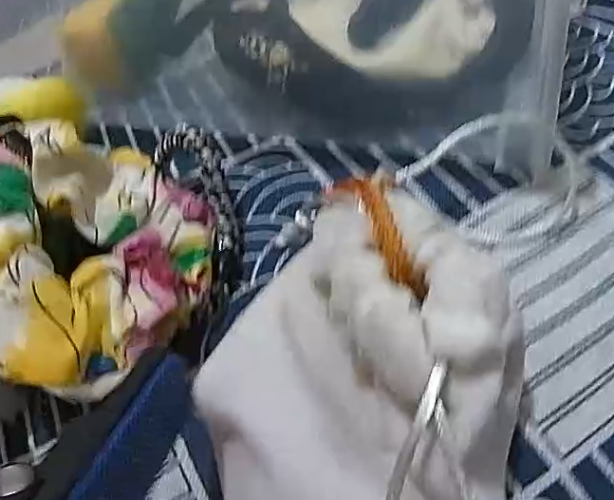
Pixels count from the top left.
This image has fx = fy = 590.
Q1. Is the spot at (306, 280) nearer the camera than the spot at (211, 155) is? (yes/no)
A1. yes

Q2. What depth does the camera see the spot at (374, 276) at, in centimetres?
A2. 10.8 centimeters

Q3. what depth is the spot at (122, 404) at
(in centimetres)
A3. 9.3 centimeters

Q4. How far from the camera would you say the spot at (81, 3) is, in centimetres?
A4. 18.1 centimeters

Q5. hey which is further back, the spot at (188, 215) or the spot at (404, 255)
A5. the spot at (188, 215)

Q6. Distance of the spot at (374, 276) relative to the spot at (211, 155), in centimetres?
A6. 11.5 centimeters

